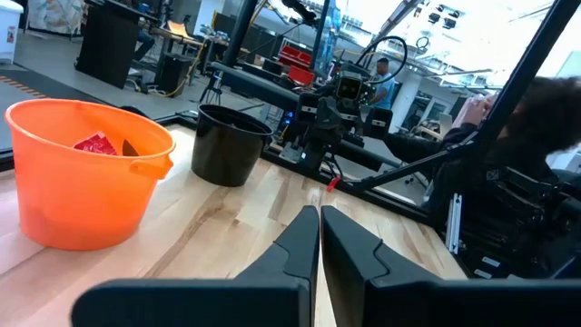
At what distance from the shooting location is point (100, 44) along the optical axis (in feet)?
12.684

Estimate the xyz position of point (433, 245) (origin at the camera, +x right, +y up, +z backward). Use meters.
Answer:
(0.313, -0.177, -0.652)

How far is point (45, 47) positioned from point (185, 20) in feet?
6.833

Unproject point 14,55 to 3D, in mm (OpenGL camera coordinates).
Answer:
(-3366, 1338, -3529)

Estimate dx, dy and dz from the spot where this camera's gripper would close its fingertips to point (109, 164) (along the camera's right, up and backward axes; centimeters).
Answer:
(-16.9, 2.0, -14.3)

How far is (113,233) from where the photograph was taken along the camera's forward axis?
0.304 meters

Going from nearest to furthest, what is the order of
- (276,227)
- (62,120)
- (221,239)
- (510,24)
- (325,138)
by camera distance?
(62,120) < (221,239) < (276,227) < (325,138) < (510,24)

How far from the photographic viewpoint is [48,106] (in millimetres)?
308

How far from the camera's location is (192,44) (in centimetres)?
489.4

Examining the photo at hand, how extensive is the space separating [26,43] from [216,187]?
5.480 metres

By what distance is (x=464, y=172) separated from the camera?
71.7cm

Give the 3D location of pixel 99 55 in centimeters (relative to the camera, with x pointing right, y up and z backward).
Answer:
(-259.9, 148.4, -390.4)

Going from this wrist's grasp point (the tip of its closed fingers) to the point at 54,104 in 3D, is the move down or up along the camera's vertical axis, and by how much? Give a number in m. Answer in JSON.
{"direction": "up", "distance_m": 0.086}

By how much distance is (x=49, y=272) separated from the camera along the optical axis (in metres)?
0.261

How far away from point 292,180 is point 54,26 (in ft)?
19.854

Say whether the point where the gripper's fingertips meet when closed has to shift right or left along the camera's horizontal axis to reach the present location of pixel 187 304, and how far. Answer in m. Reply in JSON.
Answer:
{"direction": "left", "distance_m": 0.023}

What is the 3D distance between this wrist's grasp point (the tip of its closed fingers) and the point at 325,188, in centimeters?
63.2

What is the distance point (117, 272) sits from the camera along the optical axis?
288 mm

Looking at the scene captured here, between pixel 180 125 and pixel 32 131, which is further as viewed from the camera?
pixel 180 125

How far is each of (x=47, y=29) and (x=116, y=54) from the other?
6.193 feet

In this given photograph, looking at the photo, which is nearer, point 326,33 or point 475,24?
point 326,33

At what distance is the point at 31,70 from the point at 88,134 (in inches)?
163.04

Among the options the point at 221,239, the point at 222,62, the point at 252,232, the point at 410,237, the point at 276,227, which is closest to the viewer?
the point at 221,239

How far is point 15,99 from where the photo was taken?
8.341ft

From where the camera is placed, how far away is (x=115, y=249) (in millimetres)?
312

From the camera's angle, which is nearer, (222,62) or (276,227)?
(276,227)

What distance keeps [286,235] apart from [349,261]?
19 mm
